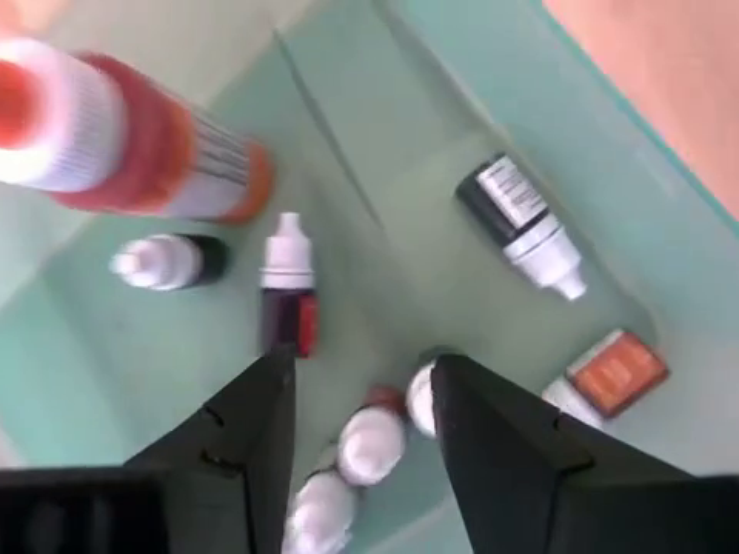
Operator: Is the teal tray @ (692, 263) more than 9.4 cm from where the picture was taken? (Y/N)
Robot: Y.
Operator: the depth at the surface at (327, 359)? In cm, please. Leave out the unit.
Robot: 17.7
Operator: For the surface at (379, 66) and the surface at (168, 186), how much farther from the camera is the first? In cm, please. Leave out the unit.
Robot: 5.2
Operator: What's the spatial distance between the surface at (724, 313) and the teal tray @ (692, 263)? In cm, please. Leave out the unit.
Robot: 1.7
Operator: please estimate depth for the surface at (724, 313)
In cm, please. Leave out the unit.
Robot: 15.9
